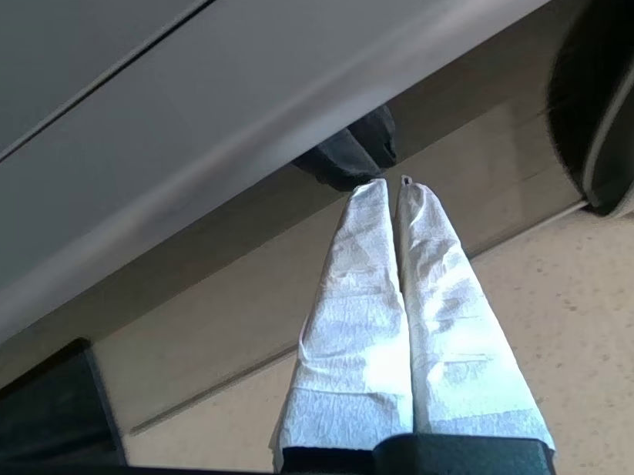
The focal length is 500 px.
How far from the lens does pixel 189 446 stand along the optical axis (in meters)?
0.406

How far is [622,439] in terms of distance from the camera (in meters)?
0.291

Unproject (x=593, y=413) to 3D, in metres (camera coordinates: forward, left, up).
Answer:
(0.299, -0.170, -0.108)

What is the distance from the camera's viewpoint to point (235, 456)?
1.278ft

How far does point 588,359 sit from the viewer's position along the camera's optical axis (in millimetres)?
303

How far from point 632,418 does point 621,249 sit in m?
0.102

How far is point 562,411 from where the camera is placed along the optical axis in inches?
12.03

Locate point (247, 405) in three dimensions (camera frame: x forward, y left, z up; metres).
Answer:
(0.392, 0.053, -0.130)

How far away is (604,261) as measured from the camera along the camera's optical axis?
30.6 cm

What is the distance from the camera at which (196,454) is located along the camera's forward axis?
40.3cm

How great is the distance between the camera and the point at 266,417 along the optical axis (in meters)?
0.384

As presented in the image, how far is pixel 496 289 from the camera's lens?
329 millimetres

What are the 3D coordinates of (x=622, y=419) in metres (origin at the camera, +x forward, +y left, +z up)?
(0.292, -0.185, -0.110)

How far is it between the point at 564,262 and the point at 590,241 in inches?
0.83
